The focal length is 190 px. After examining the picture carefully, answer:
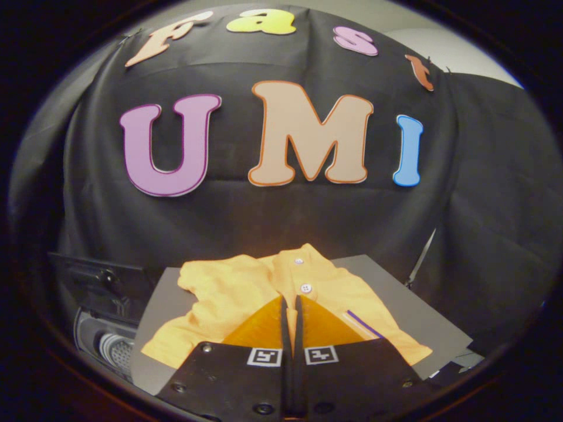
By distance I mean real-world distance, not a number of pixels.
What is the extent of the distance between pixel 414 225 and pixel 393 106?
53.3 cm

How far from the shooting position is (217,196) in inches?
18.99

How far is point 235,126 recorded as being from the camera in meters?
0.417

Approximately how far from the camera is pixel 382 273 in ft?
0.962

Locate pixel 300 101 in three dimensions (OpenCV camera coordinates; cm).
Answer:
(4.3, -31.8, 41.1)

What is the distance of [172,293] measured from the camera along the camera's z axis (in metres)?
0.232

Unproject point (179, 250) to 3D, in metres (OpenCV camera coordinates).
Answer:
(-0.311, 0.132, 0.511)

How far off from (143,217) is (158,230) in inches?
2.55

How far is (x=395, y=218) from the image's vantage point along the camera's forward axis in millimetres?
616

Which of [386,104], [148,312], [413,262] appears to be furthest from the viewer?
[413,262]

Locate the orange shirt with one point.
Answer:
[243,293]

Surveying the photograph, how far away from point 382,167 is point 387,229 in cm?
26.5

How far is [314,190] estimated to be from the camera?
51.7 centimetres

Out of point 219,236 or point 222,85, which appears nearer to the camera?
point 222,85

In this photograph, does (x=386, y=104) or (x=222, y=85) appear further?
(x=386, y=104)

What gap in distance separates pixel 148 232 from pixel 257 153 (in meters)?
0.414

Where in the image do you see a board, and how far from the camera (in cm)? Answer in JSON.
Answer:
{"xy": [413, 305], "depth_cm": 20.0}

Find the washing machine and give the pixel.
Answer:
(111, 346)

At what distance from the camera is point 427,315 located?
17.1 centimetres

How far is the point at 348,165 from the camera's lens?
50.2 cm
